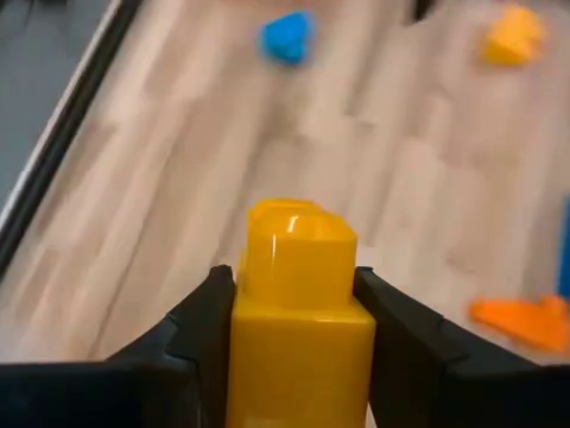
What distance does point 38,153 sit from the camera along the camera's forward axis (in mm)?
462

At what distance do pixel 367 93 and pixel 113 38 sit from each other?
1.153 ft

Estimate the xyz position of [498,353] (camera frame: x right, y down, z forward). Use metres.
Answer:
(0.034, 0.022, 0.063)

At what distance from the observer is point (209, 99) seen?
50.4 centimetres

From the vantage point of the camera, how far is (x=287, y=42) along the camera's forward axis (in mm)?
495

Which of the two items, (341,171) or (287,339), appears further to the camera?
(341,171)

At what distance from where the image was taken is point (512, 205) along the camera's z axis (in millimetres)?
493

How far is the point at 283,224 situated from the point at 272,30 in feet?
1.565

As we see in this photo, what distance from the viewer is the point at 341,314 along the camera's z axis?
0.083 m

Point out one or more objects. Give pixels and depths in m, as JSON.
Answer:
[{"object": "yellow plastic block", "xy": [295, 310], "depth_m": 0.082}]

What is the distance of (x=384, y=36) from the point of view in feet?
1.772

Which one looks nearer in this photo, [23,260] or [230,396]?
[230,396]

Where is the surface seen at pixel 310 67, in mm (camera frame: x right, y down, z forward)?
(33, -198, 523)

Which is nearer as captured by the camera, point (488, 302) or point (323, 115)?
point (488, 302)

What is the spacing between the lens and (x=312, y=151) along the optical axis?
1.624ft

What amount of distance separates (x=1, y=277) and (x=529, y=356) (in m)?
0.623

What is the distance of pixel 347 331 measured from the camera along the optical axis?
8.1cm

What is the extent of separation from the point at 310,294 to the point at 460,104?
1.701 ft
